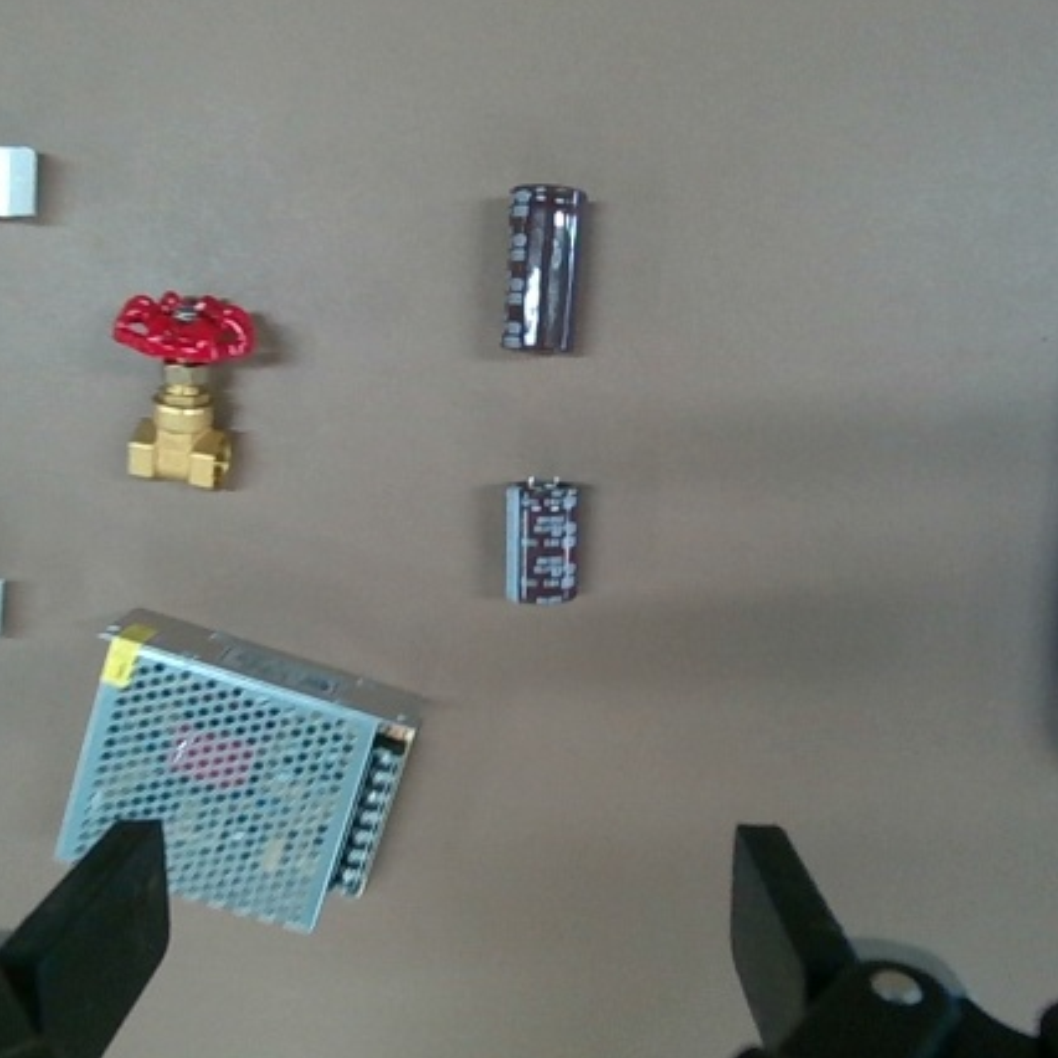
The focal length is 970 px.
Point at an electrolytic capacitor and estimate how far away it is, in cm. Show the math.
Location: (542, 217)
Edge pixels: (533, 348), (550, 185)
Apparent size = sqrt((550 - 533)^2 + (348 - 185)^2) = 164 px
True size ≈ 6.0 cm
Depth = focal length * true size / apparent size = 970 * 6.0 / 164 = 35.5 cm
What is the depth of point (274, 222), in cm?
38.5
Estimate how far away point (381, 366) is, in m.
0.395
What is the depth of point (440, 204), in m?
0.385
